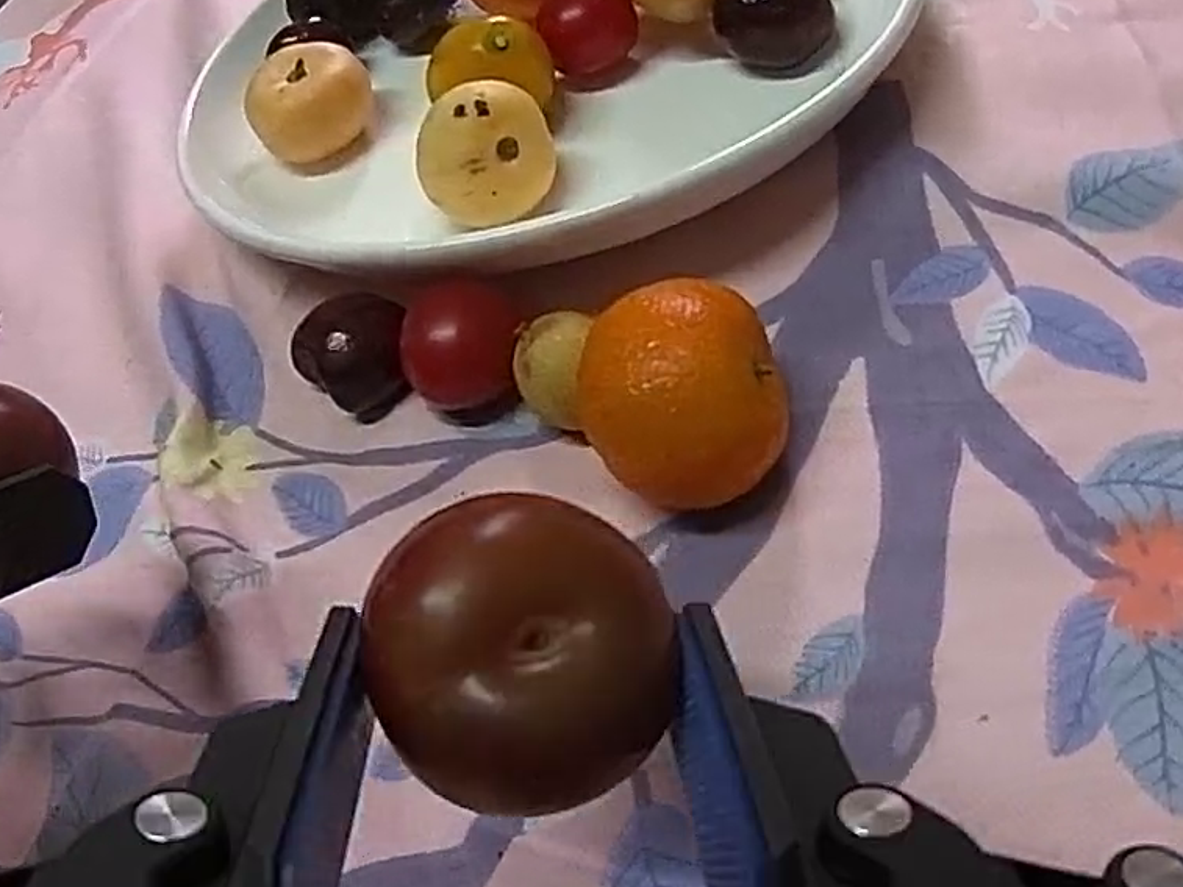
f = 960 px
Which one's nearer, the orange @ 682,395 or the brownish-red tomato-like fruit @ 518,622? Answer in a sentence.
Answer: The brownish-red tomato-like fruit sits closer.
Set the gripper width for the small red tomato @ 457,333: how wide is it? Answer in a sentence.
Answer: That'd be about 2.7 centimetres.
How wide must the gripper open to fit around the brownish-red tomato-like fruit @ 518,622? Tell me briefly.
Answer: roughly 3.6 centimetres
